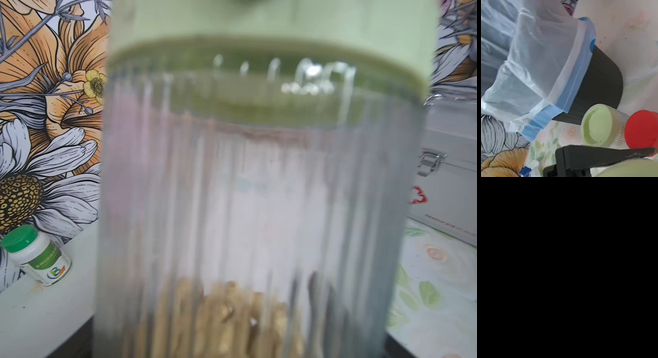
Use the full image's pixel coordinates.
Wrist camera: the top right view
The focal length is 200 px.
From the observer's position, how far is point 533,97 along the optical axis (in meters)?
0.37

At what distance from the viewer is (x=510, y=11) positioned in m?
0.52

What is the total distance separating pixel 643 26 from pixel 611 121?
297 millimetres

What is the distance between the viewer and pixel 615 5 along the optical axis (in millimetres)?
636

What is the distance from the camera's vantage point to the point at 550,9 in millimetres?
386

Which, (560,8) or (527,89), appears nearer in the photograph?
(527,89)

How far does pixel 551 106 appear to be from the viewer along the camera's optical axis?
36.5cm

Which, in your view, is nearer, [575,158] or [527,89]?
[575,158]

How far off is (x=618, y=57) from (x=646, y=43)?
0.09 meters

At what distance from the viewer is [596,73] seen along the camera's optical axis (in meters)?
0.45

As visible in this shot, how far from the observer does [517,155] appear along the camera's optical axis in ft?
2.68

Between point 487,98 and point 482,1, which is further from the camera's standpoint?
point 482,1

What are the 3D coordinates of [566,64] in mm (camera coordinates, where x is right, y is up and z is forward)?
(0, 35, 368)

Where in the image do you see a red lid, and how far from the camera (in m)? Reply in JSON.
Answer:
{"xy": [644, 130], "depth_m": 0.294}

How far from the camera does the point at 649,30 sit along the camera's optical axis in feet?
1.67

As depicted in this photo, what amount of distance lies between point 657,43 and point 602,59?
0.14 m

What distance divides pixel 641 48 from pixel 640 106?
0.475 ft

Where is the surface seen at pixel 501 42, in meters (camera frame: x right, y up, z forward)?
(-0.132, 0.087, 0.546)
